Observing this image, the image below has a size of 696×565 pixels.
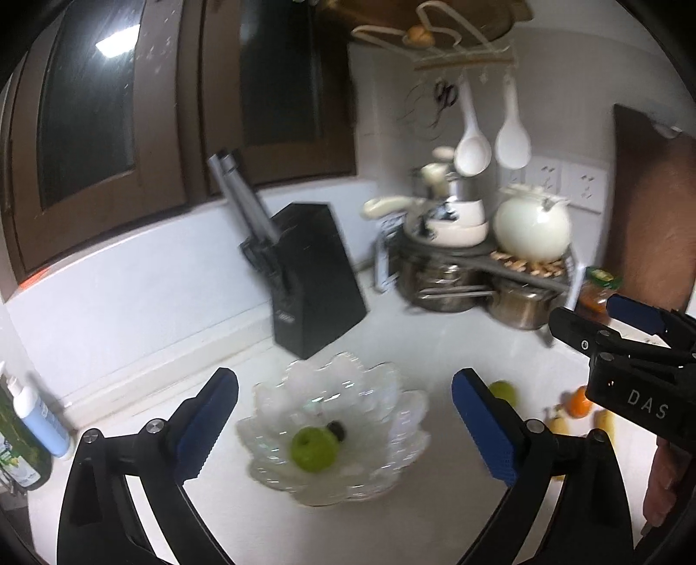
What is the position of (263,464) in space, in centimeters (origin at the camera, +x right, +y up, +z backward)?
(-8.0, -16.6, -21.6)

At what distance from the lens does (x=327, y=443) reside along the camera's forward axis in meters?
0.239

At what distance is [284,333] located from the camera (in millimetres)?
425

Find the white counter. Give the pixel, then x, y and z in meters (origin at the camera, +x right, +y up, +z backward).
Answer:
[417, 512], at (0.073, -0.217, -0.194)

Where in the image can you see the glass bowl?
[391,417]

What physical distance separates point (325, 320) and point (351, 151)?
40.8 cm

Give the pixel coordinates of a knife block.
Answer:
(311, 278)

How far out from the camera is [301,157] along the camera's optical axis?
1.617 ft

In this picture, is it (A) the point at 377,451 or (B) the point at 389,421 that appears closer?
(A) the point at 377,451

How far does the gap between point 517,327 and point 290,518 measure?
0.485 meters

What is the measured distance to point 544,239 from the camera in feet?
1.155

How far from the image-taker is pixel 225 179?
0.922 feet

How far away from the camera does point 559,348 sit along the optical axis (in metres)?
0.371

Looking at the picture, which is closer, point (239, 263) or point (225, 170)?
point (225, 170)

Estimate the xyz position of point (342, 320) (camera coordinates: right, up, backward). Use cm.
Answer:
(-0.4, -4.3, -46.2)

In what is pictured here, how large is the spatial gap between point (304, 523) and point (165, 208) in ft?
1.435

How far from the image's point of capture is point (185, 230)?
33.3 centimetres

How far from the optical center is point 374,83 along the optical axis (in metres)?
0.458

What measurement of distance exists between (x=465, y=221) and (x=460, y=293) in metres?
0.133

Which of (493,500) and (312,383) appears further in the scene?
(312,383)
